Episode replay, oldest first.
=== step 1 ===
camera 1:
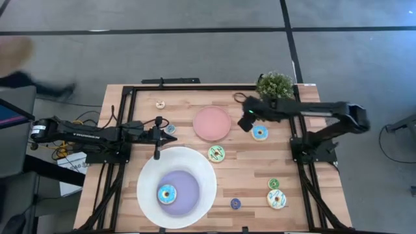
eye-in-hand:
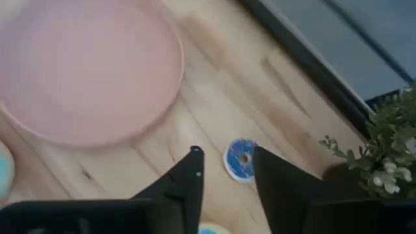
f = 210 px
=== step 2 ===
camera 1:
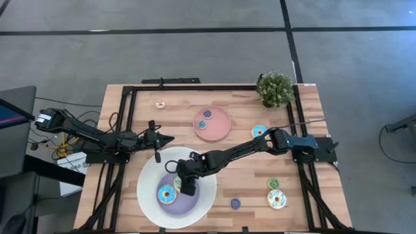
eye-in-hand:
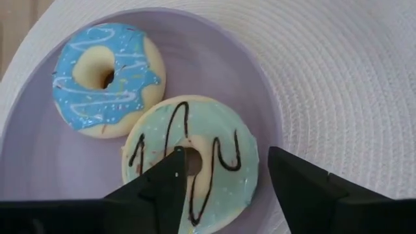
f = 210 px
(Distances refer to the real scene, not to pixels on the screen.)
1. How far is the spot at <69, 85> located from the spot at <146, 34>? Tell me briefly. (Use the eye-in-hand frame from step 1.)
They're about 10.5 cm apart.
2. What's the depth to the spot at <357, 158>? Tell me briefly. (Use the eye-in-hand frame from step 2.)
I'd say 12.3 cm.
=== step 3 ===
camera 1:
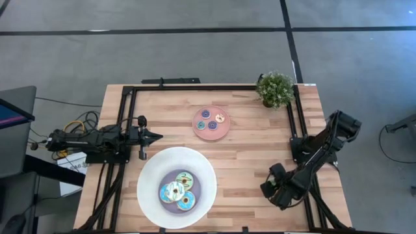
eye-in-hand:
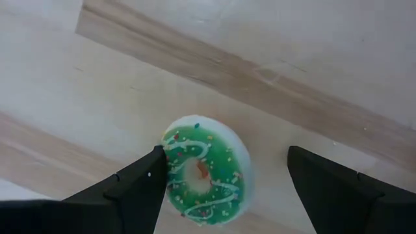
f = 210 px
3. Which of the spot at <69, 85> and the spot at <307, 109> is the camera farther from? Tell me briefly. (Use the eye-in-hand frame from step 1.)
That's the spot at <307, 109>.
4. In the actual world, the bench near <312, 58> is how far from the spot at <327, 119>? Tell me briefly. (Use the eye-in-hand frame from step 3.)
About 2.7 cm.
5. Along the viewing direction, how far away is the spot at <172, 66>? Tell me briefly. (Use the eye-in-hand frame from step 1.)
It's roughly 24.6 cm from the lens.
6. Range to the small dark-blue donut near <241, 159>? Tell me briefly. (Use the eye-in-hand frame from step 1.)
Roughly 25.1 cm.
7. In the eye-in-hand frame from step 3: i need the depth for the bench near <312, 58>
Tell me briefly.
The camera is 8.8 cm from the bench near <312, 58>.
